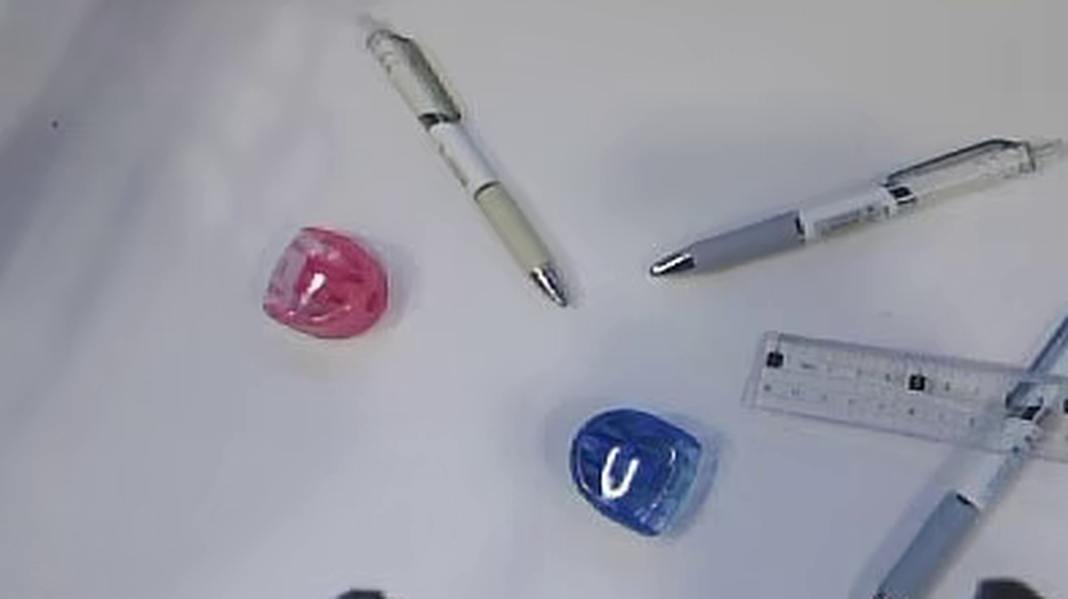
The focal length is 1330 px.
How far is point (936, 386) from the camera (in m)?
0.442
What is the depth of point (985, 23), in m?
0.484
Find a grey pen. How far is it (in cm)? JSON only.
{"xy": [990, 163], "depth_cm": 45.9}
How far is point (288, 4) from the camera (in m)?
0.538
